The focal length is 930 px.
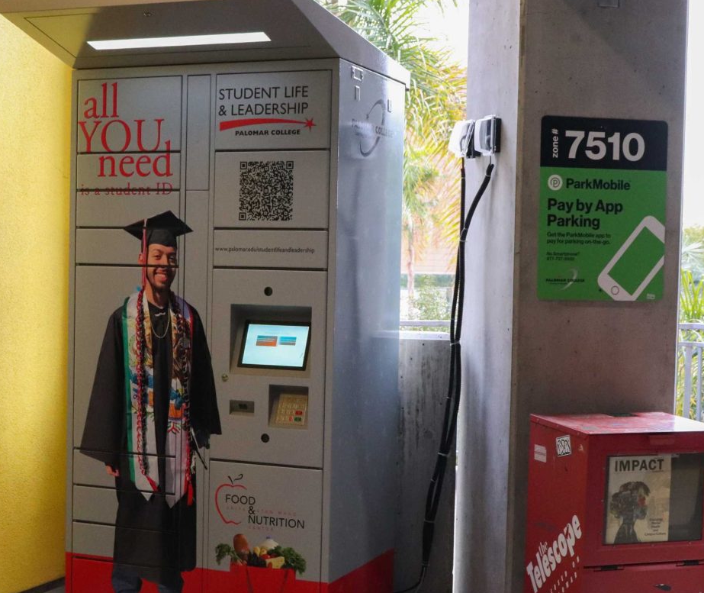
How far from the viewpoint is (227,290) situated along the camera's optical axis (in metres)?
3.44

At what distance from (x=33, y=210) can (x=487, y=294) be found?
6.66 feet

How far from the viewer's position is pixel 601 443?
3.00m

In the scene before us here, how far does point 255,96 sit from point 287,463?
1.34 metres

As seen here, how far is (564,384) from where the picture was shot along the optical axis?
3.46 m

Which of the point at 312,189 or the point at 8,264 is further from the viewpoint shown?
the point at 8,264

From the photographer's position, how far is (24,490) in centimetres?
407

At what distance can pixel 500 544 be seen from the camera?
3533mm

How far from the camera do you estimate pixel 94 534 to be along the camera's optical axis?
142 inches

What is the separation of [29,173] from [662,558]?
3.01 m

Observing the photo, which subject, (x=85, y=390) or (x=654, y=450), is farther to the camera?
(x=85, y=390)

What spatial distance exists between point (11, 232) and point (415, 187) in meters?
6.76

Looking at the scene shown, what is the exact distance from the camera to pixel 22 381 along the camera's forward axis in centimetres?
407

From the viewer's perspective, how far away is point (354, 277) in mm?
3463

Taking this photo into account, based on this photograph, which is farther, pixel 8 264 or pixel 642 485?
pixel 8 264

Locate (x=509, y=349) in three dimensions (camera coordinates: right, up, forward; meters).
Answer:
(0.58, -0.20, 3.45)

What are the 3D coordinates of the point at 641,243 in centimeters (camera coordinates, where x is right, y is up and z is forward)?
(107, 20, 349)

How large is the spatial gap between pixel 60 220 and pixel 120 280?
954 millimetres

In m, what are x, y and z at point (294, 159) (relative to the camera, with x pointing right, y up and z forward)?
(-0.21, 0.49, 3.37)

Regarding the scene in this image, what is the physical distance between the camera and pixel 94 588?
11.8 feet

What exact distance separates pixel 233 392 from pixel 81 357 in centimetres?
66
